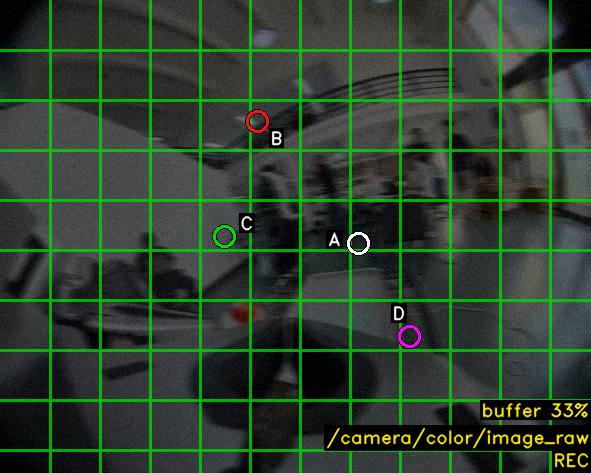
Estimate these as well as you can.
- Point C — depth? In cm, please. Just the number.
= 272
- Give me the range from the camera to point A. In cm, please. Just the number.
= 248
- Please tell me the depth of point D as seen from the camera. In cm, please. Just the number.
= 25
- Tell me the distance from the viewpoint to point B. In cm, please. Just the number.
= 423
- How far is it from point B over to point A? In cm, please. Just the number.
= 484
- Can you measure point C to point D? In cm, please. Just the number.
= 295
